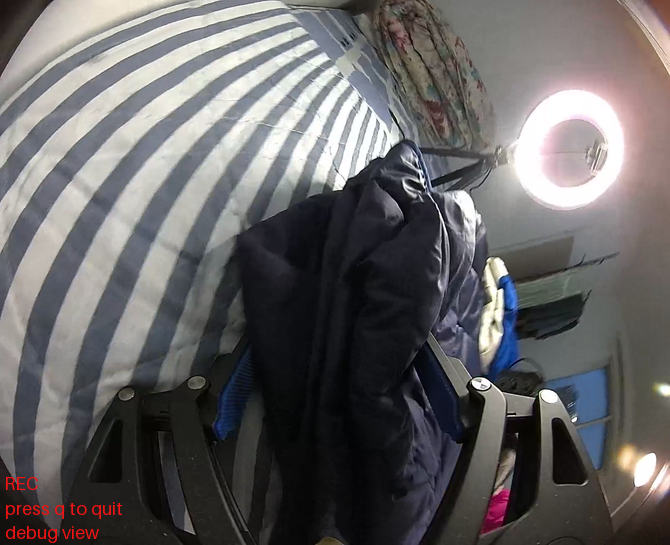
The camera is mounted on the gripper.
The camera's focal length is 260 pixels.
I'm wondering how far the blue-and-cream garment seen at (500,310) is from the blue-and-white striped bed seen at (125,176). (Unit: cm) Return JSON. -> {"answer_cm": 63.1}
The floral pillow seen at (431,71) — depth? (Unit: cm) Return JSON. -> {"answer_cm": 64.3}
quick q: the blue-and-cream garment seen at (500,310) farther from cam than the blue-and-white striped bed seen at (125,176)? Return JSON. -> {"answer": true}
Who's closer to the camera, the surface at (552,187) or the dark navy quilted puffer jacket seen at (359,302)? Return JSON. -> {"answer": "dark navy quilted puffer jacket seen at (359,302)"}
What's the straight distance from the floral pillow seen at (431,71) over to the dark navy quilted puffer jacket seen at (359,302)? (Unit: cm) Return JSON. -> {"answer_cm": 90.7}
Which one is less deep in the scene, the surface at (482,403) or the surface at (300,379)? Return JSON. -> {"answer": "surface at (482,403)"}
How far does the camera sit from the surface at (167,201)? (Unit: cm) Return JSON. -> {"answer_cm": 9.6}
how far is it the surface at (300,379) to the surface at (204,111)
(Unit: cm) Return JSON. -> {"answer_cm": 15.3}
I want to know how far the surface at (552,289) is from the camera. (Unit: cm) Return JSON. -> {"answer_cm": 174.1}
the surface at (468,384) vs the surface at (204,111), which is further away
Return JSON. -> {"answer": "surface at (204,111)"}
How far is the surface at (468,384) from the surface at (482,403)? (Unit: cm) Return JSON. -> {"answer_cm": 1.0}
